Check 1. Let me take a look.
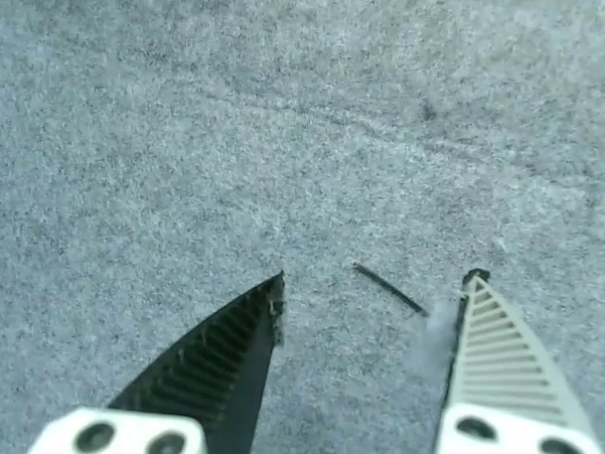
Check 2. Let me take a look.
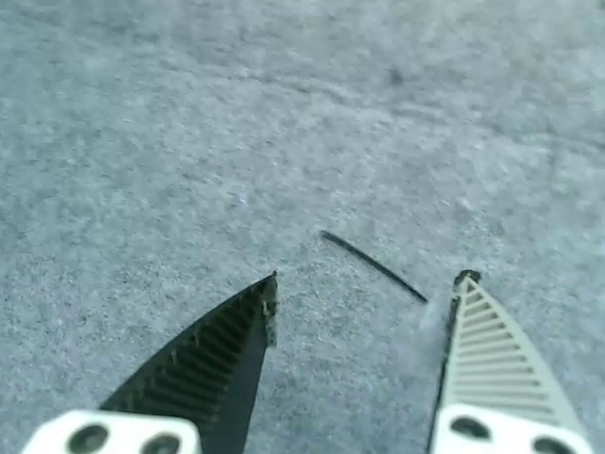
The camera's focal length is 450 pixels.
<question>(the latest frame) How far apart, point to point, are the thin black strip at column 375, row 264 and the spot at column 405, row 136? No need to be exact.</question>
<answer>0.05 m.</answer>
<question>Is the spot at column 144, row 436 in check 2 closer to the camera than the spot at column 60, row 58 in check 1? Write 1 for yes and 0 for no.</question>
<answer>1</answer>
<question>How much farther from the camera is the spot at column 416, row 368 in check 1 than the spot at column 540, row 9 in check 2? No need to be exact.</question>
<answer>0.03 m.</answer>
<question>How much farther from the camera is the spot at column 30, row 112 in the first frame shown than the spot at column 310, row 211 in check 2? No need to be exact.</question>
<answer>0.05 m.</answer>
